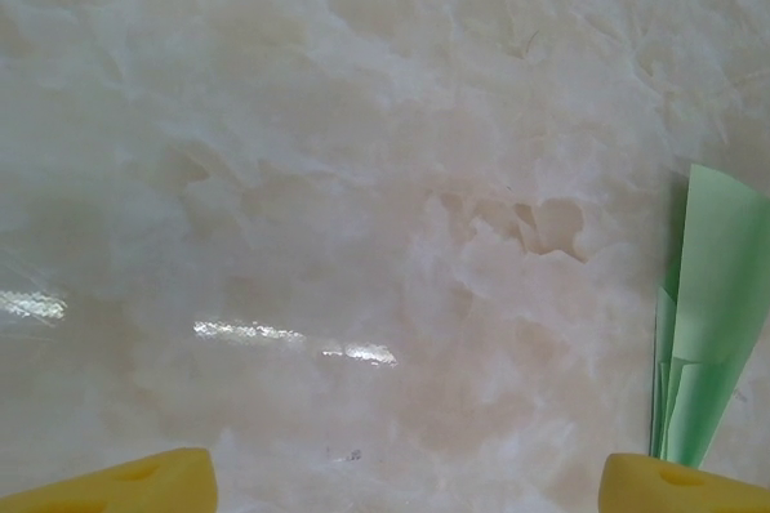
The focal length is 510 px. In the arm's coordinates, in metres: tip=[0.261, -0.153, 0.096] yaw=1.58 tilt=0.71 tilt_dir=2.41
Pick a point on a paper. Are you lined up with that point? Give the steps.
Paper: at (717, 291)
Where the gripper would land if lowered vertically: (279, 405)
Gap right in the image ≈ 0.236 m
Gap up in the image ≈ 0.043 m
Image right, in the arm's axes = (cos(yaw), sin(yaw)) = (cos(1.58), sin(1.58)) = (-0.009, 1.000)
Image up, in the arm's axes = (-sin(yaw), cos(yaw)) = (-1.000, -0.009)
Move = gap right × image right + gap up × image up = 0.236 × (-0.009, 1.000) + 0.043 × (-1.000, -0.009) = (-0.045, 0.236) m
Goal = tip + move = (0.261, -0.153) + (-0.045, 0.236) = (0.216, 0.083) m
Length of the move = √((-0.045)² + 0.236²) = 0.240 m
Lined up (within 0.02 m)? 0.240 ≥ 0.02, so no
